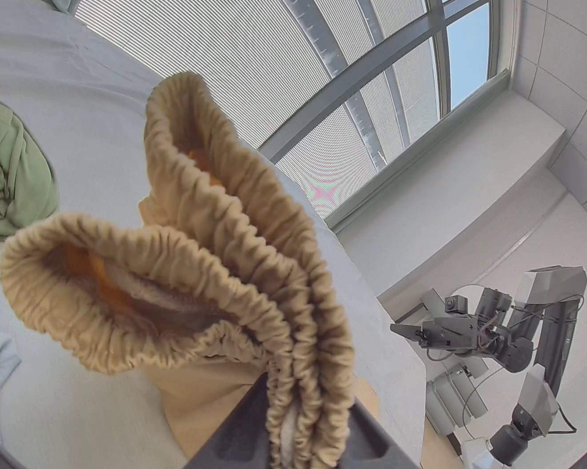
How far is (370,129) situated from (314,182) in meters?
0.60

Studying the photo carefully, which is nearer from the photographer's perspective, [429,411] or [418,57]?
[418,57]

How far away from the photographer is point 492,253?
199.2 centimetres

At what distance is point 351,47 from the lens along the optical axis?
117.3 centimetres

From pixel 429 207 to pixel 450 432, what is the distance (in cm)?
225.5

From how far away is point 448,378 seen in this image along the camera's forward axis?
1718mm

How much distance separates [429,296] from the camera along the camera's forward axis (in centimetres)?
204.1

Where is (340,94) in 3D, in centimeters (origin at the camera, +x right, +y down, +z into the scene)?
(28.3, -86.3, 128.6)

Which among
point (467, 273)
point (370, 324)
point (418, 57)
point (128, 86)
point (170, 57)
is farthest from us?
point (467, 273)

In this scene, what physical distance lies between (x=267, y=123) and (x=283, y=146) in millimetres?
180

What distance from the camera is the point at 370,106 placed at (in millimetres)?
1480

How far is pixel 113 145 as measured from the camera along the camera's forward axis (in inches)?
10.54

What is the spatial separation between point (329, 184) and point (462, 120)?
4.928ft

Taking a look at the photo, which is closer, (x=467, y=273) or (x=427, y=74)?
(x=427, y=74)

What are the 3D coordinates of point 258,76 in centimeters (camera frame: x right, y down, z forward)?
(-18.4, -85.0, 110.2)

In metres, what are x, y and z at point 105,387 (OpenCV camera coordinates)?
(-0.125, 0.098, 0.104)

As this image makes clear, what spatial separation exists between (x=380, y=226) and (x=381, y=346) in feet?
5.18

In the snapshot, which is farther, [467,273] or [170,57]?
[467,273]

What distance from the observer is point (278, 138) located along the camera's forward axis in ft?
4.70

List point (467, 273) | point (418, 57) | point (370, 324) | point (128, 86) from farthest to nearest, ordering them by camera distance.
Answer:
point (467, 273) → point (418, 57) → point (370, 324) → point (128, 86)

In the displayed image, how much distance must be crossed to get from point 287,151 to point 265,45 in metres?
0.64

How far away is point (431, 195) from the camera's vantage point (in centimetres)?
186.4

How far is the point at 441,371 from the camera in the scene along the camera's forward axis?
6.602ft
